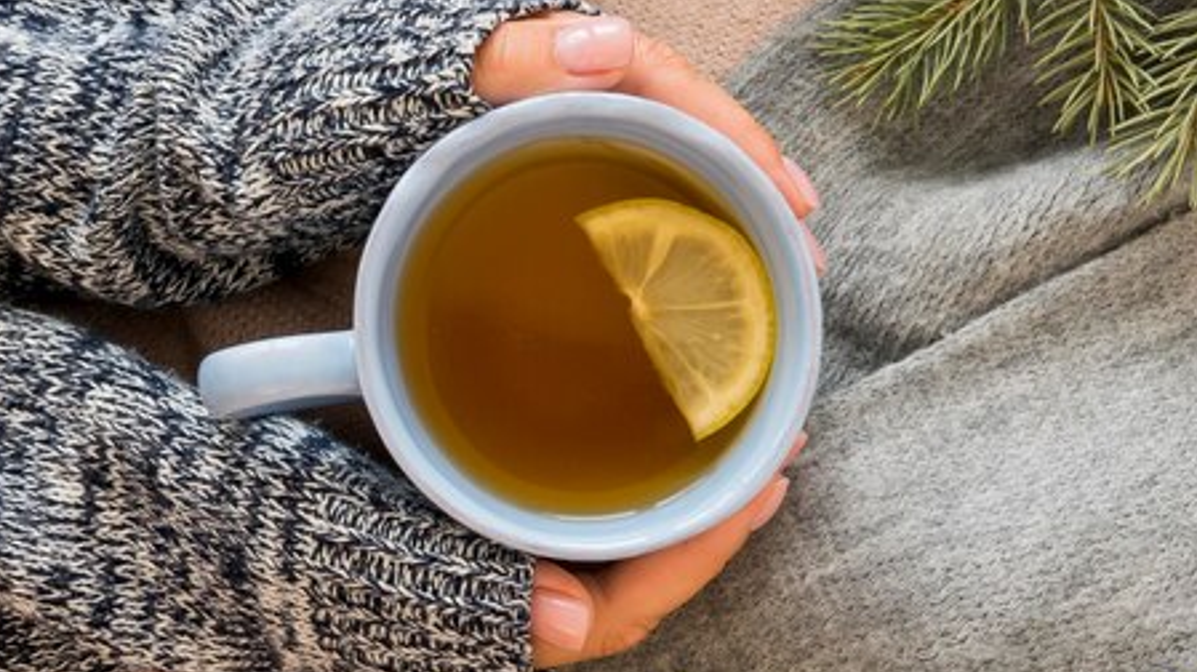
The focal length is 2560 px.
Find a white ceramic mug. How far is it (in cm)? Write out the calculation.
Position in the image: (387, 382)
Endpoints: (201, 382), (819, 297)
Apparent span = √((819 - 201)² + (382 - 297)²) = 624 px
Actual span ≈ 12.3 cm
Depth = focal length × actual span / apparent span = 2560 × 12.3 / 624 = 50.5 cm
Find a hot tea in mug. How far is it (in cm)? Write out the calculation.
Position in the image: (569, 329)
Endpoints: (201, 377), (819, 302)
Apparent span = √((819 - 201)² + (377 - 302)²) = 623 px
Actual span ≈ 12.7 cm
Depth = focal length × actual span / apparent span = 2560 × 12.7 / 623 = 52.2 cm
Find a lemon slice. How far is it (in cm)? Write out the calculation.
Position in the image: (691, 302)
Endpoints: (635, 198), (745, 406)
Apparent span = √((745 - 635)² + (406 - 198)²) = 235 px
Actual span ≈ 4.8 cm
Depth = focal length × actual span / apparent span = 2560 × 4.8 / 235 = 52.3 cm
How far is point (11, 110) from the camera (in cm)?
53.4
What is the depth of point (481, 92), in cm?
51.4
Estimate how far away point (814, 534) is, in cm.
54.9
